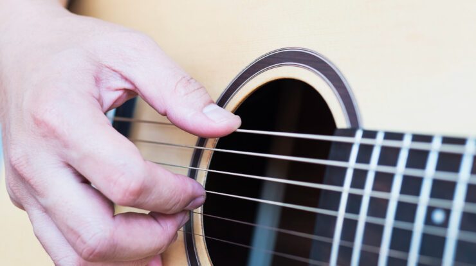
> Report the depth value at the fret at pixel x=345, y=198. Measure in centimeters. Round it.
about 26 cm
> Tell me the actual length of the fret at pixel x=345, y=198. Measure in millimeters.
about 53 mm
